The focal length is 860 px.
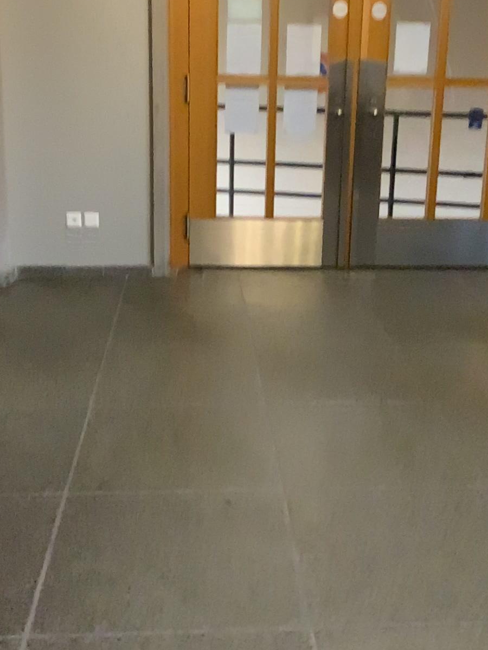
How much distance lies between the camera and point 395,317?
4.57 metres

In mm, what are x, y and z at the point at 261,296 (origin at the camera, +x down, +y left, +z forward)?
(-161, -97, 4905)

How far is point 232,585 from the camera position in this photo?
2359mm

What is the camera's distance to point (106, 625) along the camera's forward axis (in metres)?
2.20

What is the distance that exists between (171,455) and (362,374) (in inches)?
42.9

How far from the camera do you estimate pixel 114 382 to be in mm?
3635

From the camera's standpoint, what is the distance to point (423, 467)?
300cm

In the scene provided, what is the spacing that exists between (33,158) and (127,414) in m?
2.17

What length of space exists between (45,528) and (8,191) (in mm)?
2771

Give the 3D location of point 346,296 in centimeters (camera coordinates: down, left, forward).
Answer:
(-16, -59, 494)

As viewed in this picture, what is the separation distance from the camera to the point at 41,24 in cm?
475

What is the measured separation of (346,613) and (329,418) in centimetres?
114

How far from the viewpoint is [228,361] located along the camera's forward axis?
3.87 meters

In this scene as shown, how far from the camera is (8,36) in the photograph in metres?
4.70

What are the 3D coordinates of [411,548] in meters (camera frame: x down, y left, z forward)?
(0.64, -0.48, 2.54)

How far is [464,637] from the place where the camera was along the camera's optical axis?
7.15 feet
